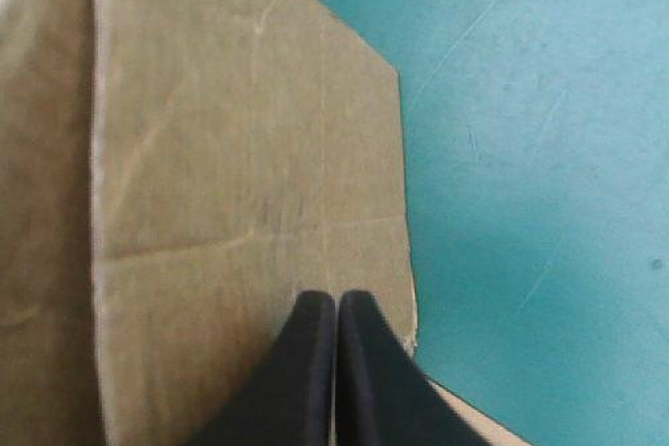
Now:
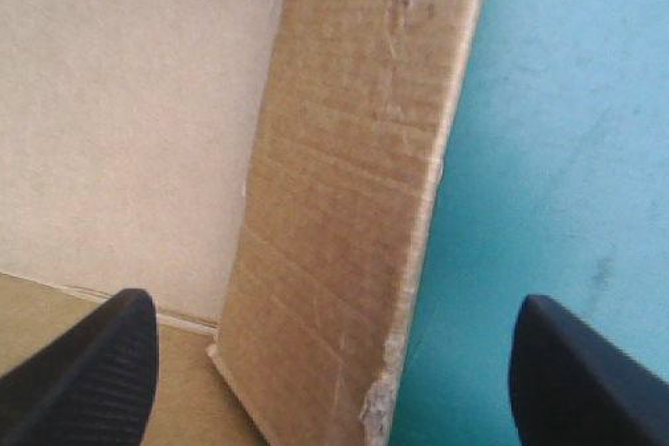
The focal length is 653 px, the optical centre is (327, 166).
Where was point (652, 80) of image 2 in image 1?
out of view
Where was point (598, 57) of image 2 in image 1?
out of view
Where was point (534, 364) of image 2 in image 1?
on the gripper
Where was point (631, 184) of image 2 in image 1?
out of view
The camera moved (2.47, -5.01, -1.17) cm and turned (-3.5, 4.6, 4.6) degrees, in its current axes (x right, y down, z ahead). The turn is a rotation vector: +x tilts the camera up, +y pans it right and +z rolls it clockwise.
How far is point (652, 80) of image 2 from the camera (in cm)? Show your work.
In image 1: out of view, so can't triangulate
Depth ~ 23.5 cm
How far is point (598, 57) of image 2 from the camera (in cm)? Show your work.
In image 1: out of view, so can't triangulate
Depth ~ 23.8 cm
